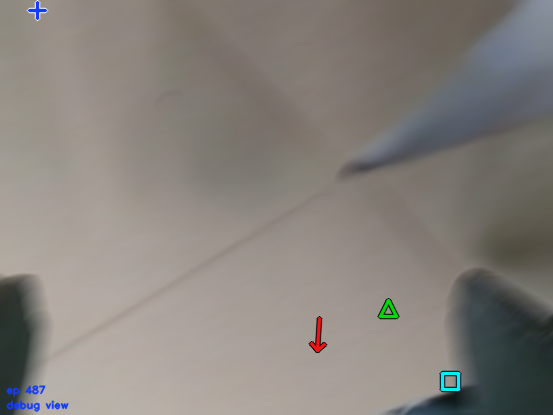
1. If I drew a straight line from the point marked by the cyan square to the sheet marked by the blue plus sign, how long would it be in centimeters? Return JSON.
{"result_cm": 12.9}
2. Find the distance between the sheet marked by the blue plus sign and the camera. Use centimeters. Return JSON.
{"result_cm": 15.8}
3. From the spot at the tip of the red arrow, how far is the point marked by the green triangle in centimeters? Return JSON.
{"result_cm": 2.7}
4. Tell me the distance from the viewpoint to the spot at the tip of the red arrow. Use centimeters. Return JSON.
{"result_cm": 19.6}
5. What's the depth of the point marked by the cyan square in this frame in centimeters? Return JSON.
{"result_cm": 18.7}
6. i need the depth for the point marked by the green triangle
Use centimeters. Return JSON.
{"result_cm": 17.9}
